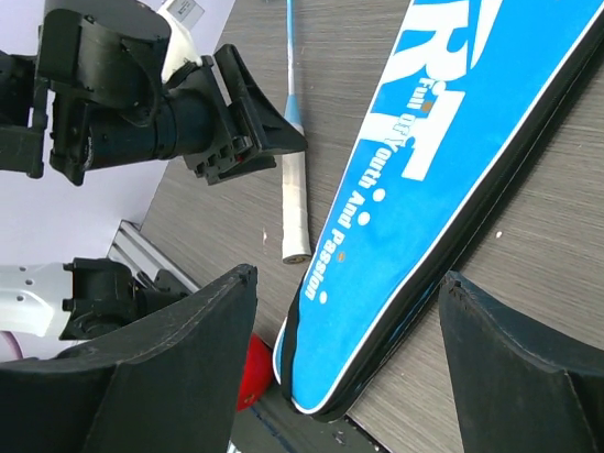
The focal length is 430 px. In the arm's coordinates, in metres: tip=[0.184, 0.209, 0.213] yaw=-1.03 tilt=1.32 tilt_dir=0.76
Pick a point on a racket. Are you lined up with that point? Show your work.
Racket: at (294, 189)
Going straight down, the gripper lands at: (536, 335)
Gap right in the image ≈ -0.221 m
Gap up in the image ≈ 0.168 m
Image right, in the arm's axes = (cos(yaw), sin(yaw)) = (cos(-1.03), sin(-1.03)) = (0.515, -0.857)
Image up, in the arm's axes = (-sin(yaw), cos(yaw)) = (0.857, 0.515)
Move = gap right × image right + gap up × image up = -0.221 × (0.515, -0.857) + 0.168 × (0.857, 0.515) = (0.030, 0.276) m
Target = tip + move = (0.184, 0.209) + (0.030, 0.276) = (0.214, 0.485) m
Length of the move = √(0.030² + 0.276²) = 0.278 m
Lined up (within 0.02 m)? 0.278 ≥ 0.02, so no
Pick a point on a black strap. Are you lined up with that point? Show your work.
Black strap: at (289, 343)
Going straight down, the gripper lands at: (536, 335)
Gap right in the image ≈ -0.209 m
Gap up in the image ≈ 0.005 m
Image right, in the arm's axes = (cos(yaw), sin(yaw)) = (cos(-1.03), sin(-1.03)) = (0.515, -0.857)
Image up, in the arm's axes = (-sin(yaw), cos(yaw)) = (0.857, 0.515)
Move = gap right × image right + gap up × image up = -0.209 × (0.515, -0.857) + 0.005 × (0.857, 0.515) = (-0.103, 0.182) m
Target = tip + move = (0.184, 0.209) + (-0.103, 0.182) = (0.081, 0.391) m
Length of the move = √((-0.103)² + 0.182²) = 0.209 m
Lined up (within 0.02 m)? 0.209 ≥ 0.02, so no
